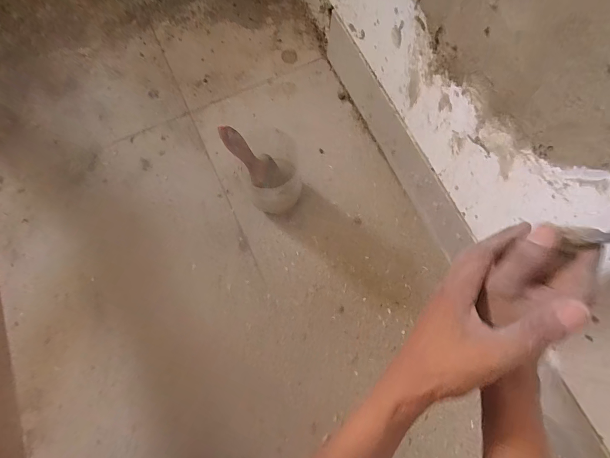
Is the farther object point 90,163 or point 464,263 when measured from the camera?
point 90,163

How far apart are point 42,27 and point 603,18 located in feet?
2.76

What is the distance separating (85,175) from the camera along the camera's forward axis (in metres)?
0.55

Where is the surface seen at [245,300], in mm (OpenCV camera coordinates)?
(-90, 108, 507)

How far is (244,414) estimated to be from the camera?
1.542ft

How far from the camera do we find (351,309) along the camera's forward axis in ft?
1.64

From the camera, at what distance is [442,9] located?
316 mm

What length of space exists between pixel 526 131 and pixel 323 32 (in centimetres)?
44.4

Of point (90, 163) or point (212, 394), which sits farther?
point (90, 163)

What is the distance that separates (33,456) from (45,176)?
0.41 metres

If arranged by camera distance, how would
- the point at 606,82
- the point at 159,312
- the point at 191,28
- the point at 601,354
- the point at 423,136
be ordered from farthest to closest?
the point at 191,28
the point at 159,312
the point at 423,136
the point at 601,354
the point at 606,82

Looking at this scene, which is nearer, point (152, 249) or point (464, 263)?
point (464, 263)

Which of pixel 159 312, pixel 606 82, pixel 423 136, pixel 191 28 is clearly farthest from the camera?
pixel 191 28

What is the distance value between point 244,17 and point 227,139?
38.9 cm

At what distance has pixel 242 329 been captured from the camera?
49.7 cm

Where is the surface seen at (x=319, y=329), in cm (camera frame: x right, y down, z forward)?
(2.2, 14.8, 49.7)

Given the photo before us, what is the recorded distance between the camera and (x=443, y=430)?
1.524 feet

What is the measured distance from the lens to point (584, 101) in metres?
0.23

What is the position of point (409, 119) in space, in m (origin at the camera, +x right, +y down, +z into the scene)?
(0.141, -0.147, 0.453)

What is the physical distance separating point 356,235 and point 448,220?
13.7 centimetres

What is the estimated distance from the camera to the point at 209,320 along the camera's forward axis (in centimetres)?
50.6

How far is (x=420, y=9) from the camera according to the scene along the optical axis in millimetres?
341

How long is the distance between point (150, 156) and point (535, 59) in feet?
1.74
